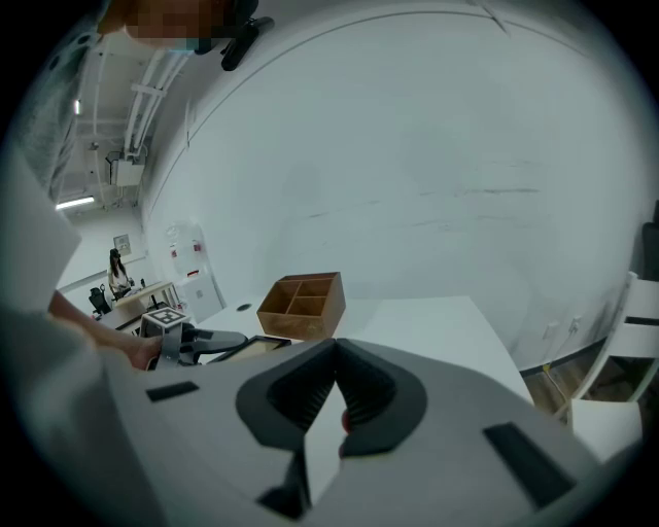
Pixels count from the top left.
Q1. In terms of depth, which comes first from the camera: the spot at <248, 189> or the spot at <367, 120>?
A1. The spot at <367, 120>.

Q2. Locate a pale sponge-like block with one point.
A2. There isn't a pale sponge-like block in this view.

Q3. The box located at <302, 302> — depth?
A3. Approximately 0.373 m.

